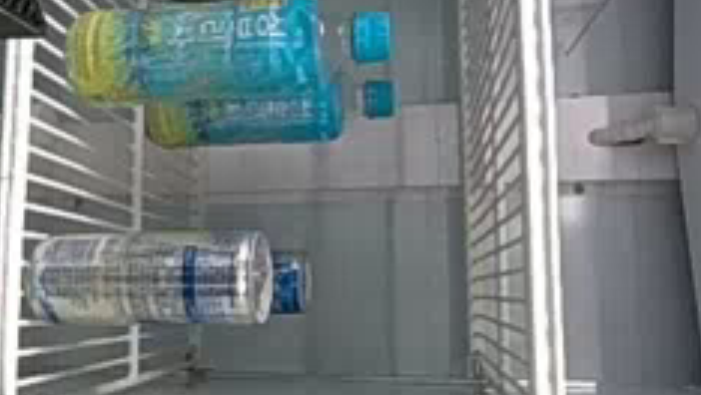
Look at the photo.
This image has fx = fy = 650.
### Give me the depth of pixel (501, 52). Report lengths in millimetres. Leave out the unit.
430

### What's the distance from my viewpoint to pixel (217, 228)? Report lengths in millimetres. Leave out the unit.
678

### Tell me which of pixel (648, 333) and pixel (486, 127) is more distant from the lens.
pixel (648, 333)

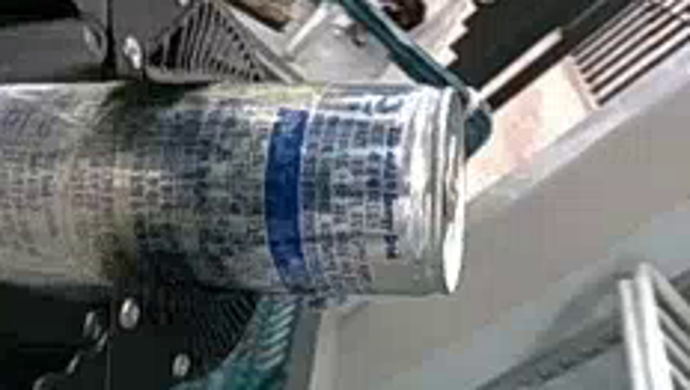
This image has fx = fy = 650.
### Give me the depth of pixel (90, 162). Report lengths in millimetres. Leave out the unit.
159

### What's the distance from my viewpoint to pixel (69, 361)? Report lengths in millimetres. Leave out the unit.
134

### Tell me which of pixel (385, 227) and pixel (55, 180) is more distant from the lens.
pixel (55, 180)

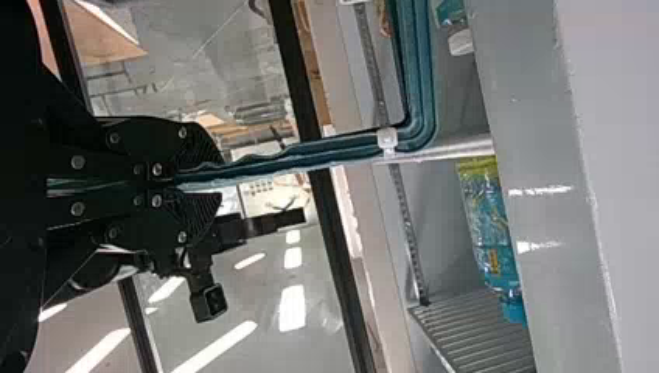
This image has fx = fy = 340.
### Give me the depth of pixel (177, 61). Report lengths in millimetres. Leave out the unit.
706

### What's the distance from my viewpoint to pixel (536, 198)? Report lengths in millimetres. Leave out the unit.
122

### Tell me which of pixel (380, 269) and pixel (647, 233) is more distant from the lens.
pixel (380, 269)

